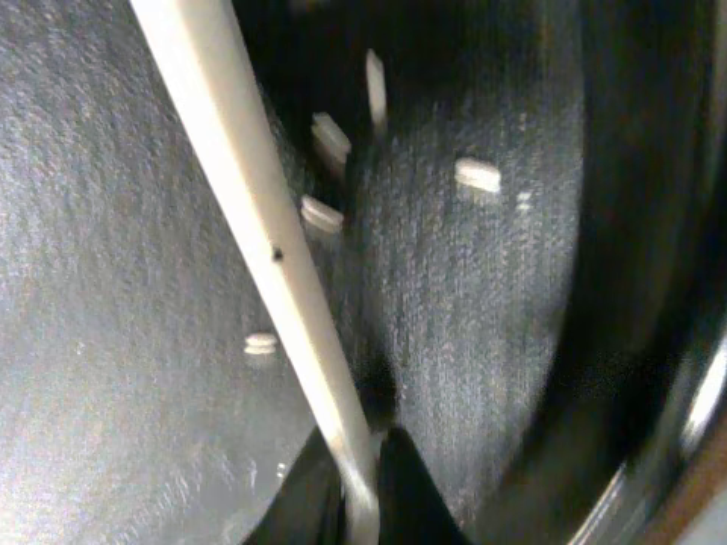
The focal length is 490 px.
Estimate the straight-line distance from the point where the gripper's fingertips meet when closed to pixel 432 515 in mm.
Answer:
35

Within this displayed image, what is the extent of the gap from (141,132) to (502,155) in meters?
0.049

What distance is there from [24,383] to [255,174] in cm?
7.5

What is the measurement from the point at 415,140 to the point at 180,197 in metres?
0.034

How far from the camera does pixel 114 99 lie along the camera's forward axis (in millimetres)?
64

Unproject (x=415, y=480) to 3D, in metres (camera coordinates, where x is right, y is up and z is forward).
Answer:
(0.007, -0.030, 0.070)

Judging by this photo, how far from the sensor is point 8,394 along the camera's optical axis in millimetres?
101

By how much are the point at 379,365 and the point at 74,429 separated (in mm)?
71

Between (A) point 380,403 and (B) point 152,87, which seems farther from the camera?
(A) point 380,403

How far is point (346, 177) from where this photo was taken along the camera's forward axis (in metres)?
0.068

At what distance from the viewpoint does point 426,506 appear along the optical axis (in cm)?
6.4

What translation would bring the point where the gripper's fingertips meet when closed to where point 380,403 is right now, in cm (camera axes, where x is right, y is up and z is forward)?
(0.6, 1.1, -0.6)

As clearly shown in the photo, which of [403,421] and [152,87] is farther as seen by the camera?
[403,421]

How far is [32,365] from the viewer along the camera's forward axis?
0.097 meters

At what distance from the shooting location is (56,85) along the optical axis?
6.4 centimetres

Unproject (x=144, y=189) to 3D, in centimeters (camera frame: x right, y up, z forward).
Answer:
(-3.1, 1.2, 6.9)

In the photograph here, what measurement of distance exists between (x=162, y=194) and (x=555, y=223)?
0.056 m

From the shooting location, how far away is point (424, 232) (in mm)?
73

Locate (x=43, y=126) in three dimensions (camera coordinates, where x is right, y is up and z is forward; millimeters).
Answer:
(-45, 20, 67)

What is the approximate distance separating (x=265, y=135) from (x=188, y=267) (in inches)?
0.97

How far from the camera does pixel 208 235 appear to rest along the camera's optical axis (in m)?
0.072

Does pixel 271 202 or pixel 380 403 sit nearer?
pixel 271 202

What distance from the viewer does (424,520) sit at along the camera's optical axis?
2.37 inches
